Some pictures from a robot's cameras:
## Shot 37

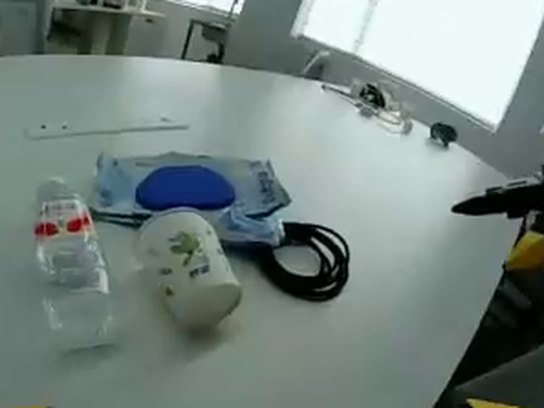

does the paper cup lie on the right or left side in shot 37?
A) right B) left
B)

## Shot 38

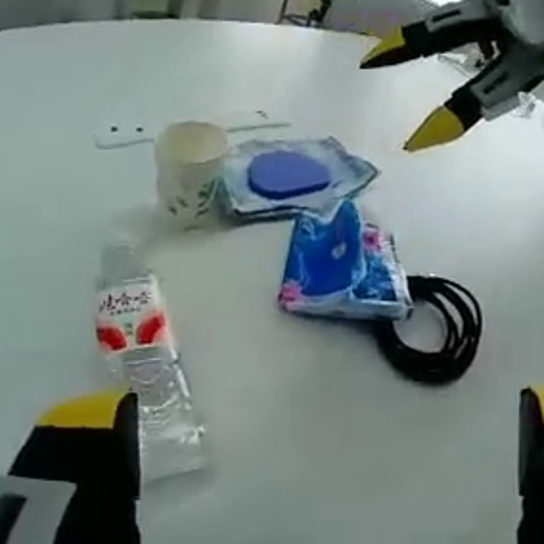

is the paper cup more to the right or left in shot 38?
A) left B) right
A)

